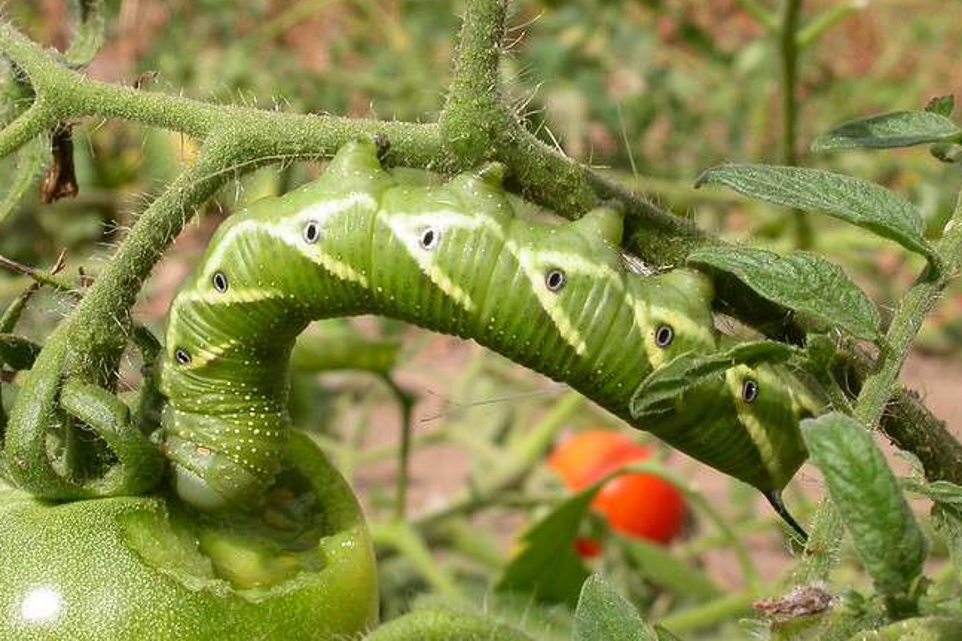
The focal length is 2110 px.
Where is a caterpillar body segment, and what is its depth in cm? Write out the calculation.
Location: (445, 293)
Edges: (177, 302), (806, 387)
Size in pixels = √((806 − 177)² + (387 − 302)²) = 635 px
Real size ≈ 6.7 cm
Depth = focal length × real size / size in pixels = 2110 × 6.7 / 635 = 22.3 cm
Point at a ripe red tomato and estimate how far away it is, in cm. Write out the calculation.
Location: (622, 491)
Edges: (564, 440), (677, 534)
Size in pixels = √((677 − 564)² + (534 − 440)²) = 147 px
Real size ≈ 3.1 cm
Depth = focal length × real size / size in pixels = 2110 × 3.1 / 147 = 44.5 cm
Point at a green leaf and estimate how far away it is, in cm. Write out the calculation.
Location: (827, 198)
Edges: (705, 171), (922, 225)
Size in pixels = √((922 − 705)² + (225 − 171)²) = 224 px
Real size ≈ 2.1 cm
Depth = focal length × real size / size in pixels = 2110 × 2.1 / 224 = 19.8 cm
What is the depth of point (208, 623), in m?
0.219
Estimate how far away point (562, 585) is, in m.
0.331
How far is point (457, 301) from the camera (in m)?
0.220
